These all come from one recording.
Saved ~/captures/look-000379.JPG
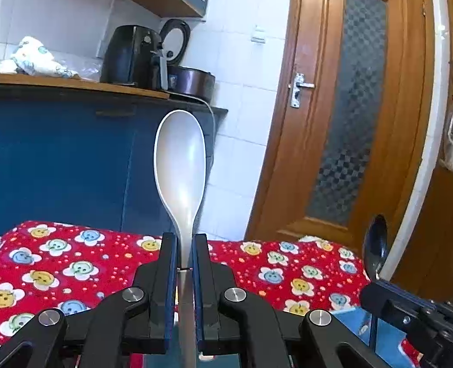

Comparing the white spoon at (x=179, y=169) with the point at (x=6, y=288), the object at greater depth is the point at (x=6, y=288).
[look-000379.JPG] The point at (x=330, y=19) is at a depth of 3.8ft.
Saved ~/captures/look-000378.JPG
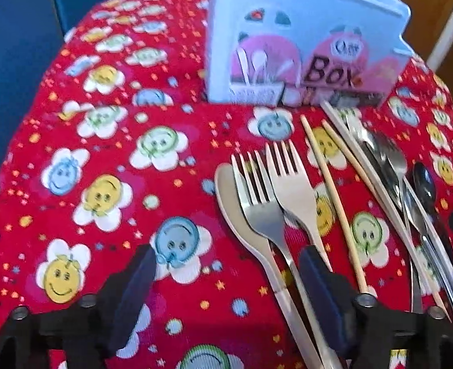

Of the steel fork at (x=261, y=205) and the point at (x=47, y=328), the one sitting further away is the steel fork at (x=261, y=205).
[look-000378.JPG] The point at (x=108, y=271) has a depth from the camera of 0.4ft.
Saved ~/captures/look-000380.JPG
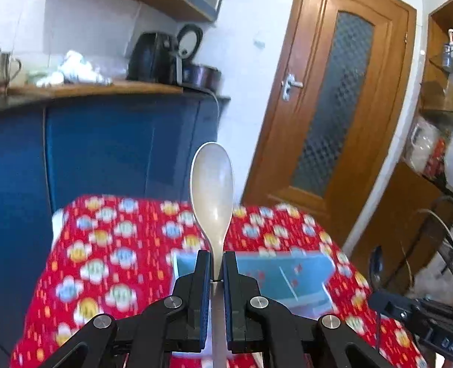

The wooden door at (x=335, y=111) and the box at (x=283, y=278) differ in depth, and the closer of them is the box.
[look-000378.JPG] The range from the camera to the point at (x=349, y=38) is 0.5ft.
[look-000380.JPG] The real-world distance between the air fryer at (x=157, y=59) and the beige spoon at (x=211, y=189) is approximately 3.5ft.
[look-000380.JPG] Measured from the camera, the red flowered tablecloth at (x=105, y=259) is 1.0ft away.
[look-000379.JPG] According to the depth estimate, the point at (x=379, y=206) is 4.3ft from the camera.
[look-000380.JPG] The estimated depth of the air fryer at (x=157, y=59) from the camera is 3.2ft.
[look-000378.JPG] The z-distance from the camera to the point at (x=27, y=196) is 0.5ft.
